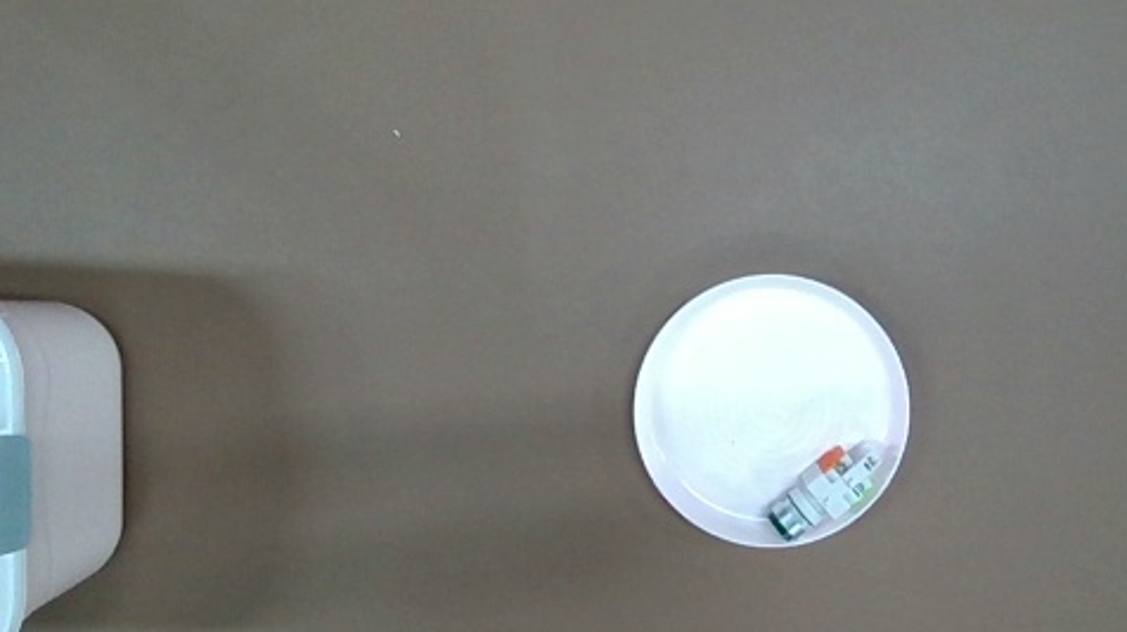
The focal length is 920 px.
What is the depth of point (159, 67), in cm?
62.6
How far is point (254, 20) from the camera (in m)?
0.622
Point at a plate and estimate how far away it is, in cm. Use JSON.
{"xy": [768, 372], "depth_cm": 62.6}
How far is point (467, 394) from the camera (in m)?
0.637
